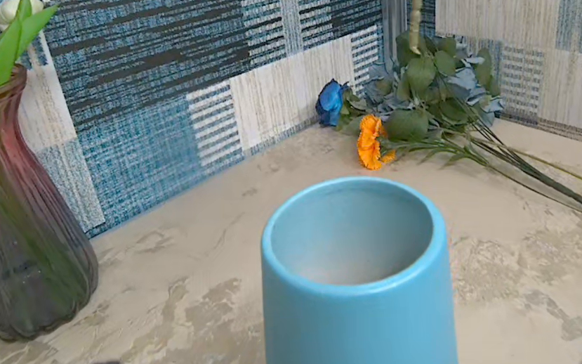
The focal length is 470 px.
Q1. Work out how far point 477,134 is from the camera's viewpoint. Answer in m.
A1. Roughly 0.668 m

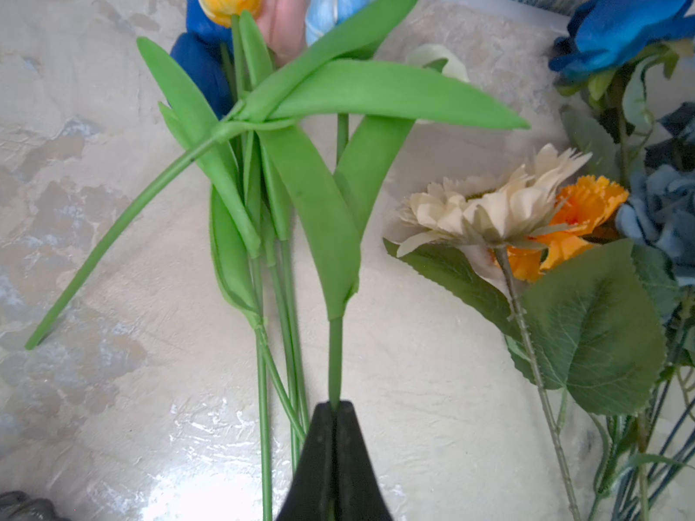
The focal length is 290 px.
Q2. Work out how far point 397,360 is from the camera's viewpoint. Answer in m.
A2. Roughly 0.201 m

